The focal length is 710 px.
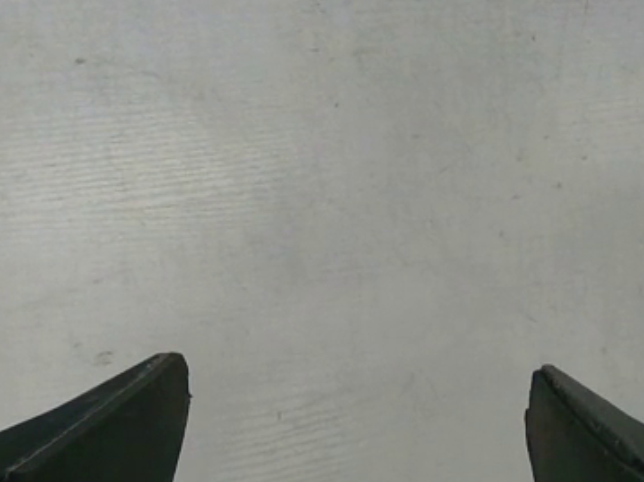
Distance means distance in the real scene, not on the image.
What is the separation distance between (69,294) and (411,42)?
0.647 ft

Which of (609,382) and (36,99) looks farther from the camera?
(609,382)

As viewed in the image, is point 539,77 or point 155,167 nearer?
point 155,167

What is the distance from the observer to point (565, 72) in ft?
1.168

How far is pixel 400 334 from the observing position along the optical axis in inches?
13.45

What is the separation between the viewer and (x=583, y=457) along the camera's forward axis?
10.1 centimetres

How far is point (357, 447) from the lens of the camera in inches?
13.30

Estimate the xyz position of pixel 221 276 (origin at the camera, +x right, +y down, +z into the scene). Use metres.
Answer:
(-0.046, 0.017, 0.330)

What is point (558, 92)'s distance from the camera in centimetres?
35.5

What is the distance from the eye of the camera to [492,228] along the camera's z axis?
34.9 cm

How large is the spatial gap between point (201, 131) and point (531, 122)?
0.531ft

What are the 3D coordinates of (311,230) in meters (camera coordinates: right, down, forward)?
(-0.004, -0.005, 0.336)

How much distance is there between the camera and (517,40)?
352 mm

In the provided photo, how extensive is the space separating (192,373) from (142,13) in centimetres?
16.3

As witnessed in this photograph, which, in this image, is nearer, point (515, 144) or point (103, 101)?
point (103, 101)

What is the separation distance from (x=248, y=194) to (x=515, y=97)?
0.463 ft

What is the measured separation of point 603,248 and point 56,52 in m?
0.277

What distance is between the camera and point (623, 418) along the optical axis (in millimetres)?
104

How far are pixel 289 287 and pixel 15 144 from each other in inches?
5.28

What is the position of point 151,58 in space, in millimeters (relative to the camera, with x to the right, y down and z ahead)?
(-75, -81, 327)

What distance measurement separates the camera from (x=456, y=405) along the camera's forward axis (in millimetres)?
345
